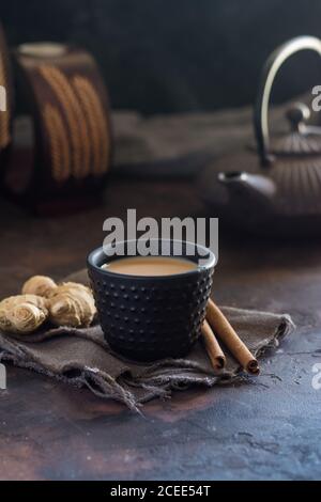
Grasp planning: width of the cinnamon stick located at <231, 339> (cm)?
Approximately 0.9 cm.

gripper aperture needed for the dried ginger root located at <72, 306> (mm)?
About 33 mm, judging by the image.

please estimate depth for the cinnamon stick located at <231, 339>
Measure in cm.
86.5 cm from the camera.

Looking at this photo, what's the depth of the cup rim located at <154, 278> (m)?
Roughly 0.825 m from the viewpoint.

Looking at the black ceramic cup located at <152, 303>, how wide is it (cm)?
roughly 7.8 cm

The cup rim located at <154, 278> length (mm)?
I make the cup rim located at <154, 278> about 82 mm.

